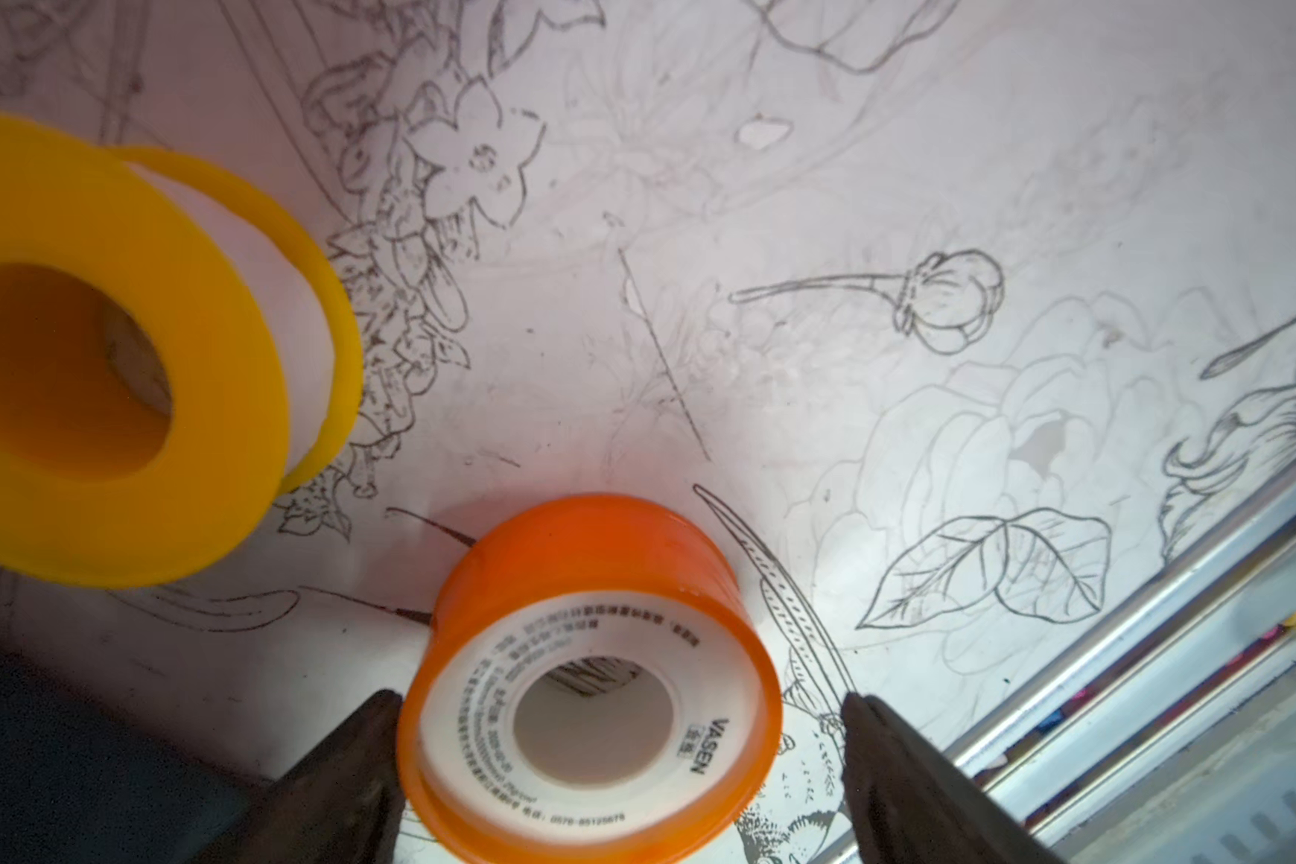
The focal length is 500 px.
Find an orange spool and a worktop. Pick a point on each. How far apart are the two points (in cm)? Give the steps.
Orange spool: at (588, 556), depth: about 8.5 cm
Worktop: at (789, 233), depth: about 9.1 cm
Offset in the image plane: about 6.5 cm
Depth offset = 9.1 - 8.5 = 0.6 cm
Distance = sqrt(offset in the image plane^2 + depth offset^2) = sqrt(6.5^2 + 0.6^2) = 6.5 cm
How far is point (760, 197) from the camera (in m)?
0.09
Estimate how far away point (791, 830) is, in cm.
14.6
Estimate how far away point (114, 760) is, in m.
0.10
